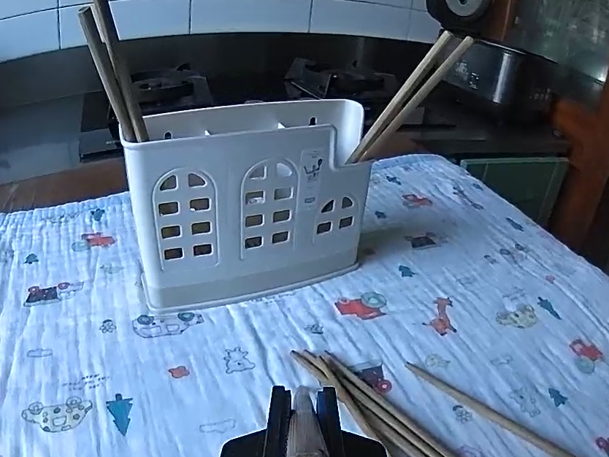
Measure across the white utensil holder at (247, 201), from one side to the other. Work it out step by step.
True size ≈ 15.7 cm
Edge pixels: (239, 105), (266, 293)
Apparent size = sqrt((266 - 239)^2 + (293 - 105)^2) = 190 px
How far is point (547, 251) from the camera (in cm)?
48.2
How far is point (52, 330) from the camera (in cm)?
32.2
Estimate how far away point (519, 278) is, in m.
0.430
